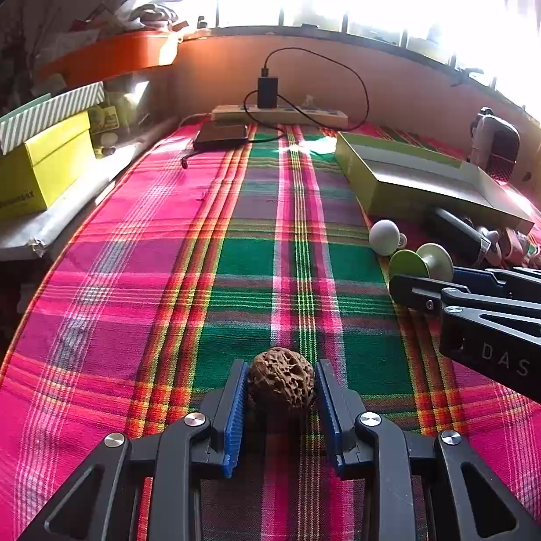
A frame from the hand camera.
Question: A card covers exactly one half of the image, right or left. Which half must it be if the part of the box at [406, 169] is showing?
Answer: left

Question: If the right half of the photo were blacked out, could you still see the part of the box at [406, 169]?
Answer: no

